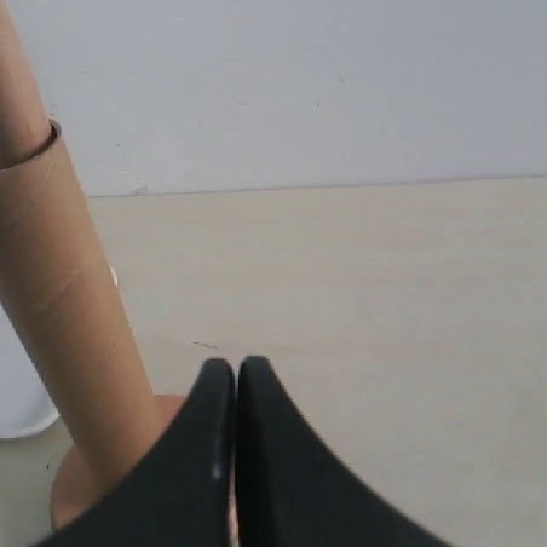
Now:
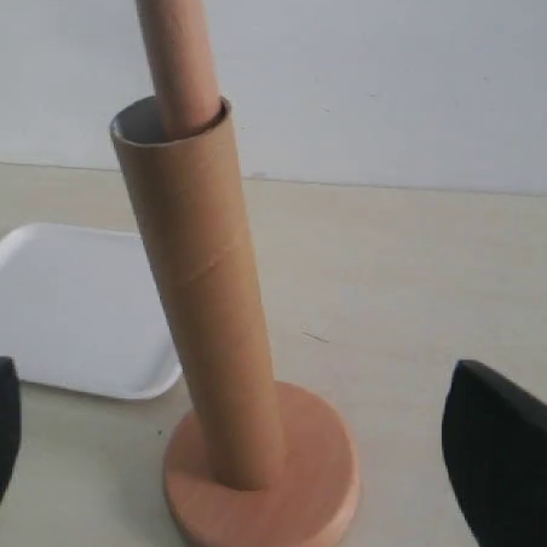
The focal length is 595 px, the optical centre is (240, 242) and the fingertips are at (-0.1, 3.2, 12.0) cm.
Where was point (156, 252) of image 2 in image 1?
[0, 285]
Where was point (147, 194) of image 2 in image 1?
out of view
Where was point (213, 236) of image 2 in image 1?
[59, 260]
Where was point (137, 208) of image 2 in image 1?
out of view
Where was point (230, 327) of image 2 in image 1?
[92, 350]
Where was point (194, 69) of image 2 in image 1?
[13, 96]
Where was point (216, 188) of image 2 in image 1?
[54, 212]
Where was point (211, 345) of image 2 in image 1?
[75, 371]
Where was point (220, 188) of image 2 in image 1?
[60, 212]
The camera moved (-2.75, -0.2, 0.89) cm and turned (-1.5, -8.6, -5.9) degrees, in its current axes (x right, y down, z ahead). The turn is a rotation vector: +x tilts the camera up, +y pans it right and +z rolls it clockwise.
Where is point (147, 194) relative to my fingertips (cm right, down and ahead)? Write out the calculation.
Same point in image 1: out of view, so can't triangulate
Depth by eye ≈ 24.4 cm
Right of the camera = (x - centre x) * depth / focal length = (147 - 240) * 24.4 / 595 = -3.8 cm
Down from the camera = (y - centre y) * depth / focal length = (194 - 242) * 24.4 / 595 = -2.0 cm
Offset = (right, down, depth) - fingertips = (-3.8, -2.0, 24.4) - (-0.1, 3.2, 12.0) = (-3.7, -5.2, 12.4) cm
Between the fingers? no
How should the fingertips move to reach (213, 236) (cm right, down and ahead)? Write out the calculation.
Same point in image 1: (59, 260)
Lens distortion: small
Corrected for the turn = (59, 260) rotated by (1.5, 8.6, 5.9) degrees = (153, 231)
Shift in x = 153 - 213 = -60 px
Pixels from centre = 153 - 240 = -87 px
Depth = (focal length * move right - pixels from centre * move ahead) / shift = (595 * (-2.75) - (-87) * 0.89) / (-60) = (-1636.25 - (-77.43)) / (-60) = -1558.82 / (-60) = 26.0 cm
Right of the camera = (x - centre x) * depth / focal length = (213 - 240) * 26.0 / 595 = -1.2 cm
Down from the camera = (y - centre y) * depth / focal length = (236 - 242) * 26.0 / 595 = -0.3 cm
Offset = (right, down, depth) - fingertips = (-1.2, -0.3, 26.0) - (-0.1, 3.2, 12.0) = (-1.1, -3.5, 14.0) cm
Between the fingers? no
